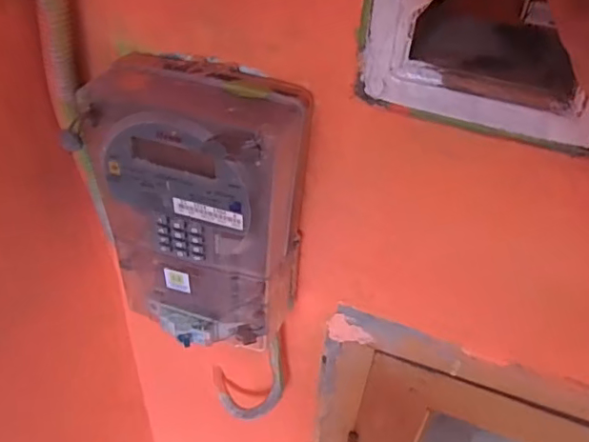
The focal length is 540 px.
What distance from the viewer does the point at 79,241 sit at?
0.488 m

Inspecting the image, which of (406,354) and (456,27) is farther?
(406,354)

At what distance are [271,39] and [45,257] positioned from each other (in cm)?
27.9

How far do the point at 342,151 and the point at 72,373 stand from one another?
0.394 metres

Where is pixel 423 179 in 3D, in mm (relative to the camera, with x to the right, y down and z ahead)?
(85, -27, 356)

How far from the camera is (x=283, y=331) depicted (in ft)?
1.729

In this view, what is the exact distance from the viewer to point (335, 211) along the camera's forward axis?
0.399 m

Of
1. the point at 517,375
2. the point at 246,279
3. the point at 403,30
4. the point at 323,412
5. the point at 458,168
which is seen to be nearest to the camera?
the point at 403,30

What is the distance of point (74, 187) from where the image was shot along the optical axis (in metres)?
0.447

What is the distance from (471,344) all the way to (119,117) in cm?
31.8

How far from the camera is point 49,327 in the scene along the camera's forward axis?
51.8 centimetres

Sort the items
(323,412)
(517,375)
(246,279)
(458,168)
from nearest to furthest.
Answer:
(458,168), (246,279), (517,375), (323,412)

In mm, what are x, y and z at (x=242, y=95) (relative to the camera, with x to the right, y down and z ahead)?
(-32, -77, 330)

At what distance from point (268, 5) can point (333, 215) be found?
155 millimetres

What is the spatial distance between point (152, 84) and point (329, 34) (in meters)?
0.112

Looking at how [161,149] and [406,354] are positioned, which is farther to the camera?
[406,354]

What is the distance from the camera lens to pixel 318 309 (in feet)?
1.559

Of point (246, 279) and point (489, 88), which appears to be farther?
point (246, 279)

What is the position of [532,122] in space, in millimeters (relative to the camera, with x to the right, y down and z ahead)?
(135, -56, 305)

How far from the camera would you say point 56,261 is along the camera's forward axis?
0.480m

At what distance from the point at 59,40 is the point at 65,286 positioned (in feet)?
0.800

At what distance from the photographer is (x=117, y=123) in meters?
0.333

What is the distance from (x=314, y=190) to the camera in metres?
0.392
